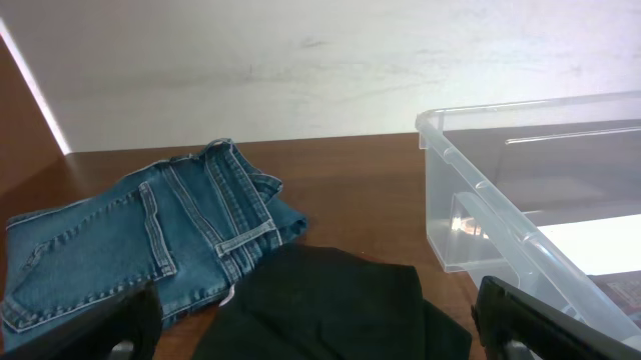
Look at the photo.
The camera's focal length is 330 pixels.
Q: The denim at column 181, row 228 left or right of gripper?
A: left
Q: To end up at the black garment at column 324, row 305, should the denim at column 181, row 228 be nudged left or right?
A: right
Q: To bring the denim at column 181, row 228 over to the black garment at column 324, row 305, does the robot need to move it down or up in the image?
A: down
